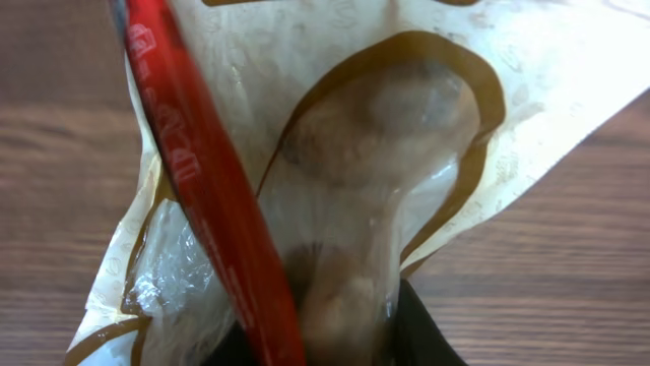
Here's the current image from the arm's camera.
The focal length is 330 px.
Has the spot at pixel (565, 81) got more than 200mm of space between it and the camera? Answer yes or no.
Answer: no
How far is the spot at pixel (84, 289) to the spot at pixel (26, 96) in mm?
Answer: 83
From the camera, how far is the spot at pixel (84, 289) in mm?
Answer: 142
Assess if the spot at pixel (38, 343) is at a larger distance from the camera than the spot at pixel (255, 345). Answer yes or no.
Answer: yes
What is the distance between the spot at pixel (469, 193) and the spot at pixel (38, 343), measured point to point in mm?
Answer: 199
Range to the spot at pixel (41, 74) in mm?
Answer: 131
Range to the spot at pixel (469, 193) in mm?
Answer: 136
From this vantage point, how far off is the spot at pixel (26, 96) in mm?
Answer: 132
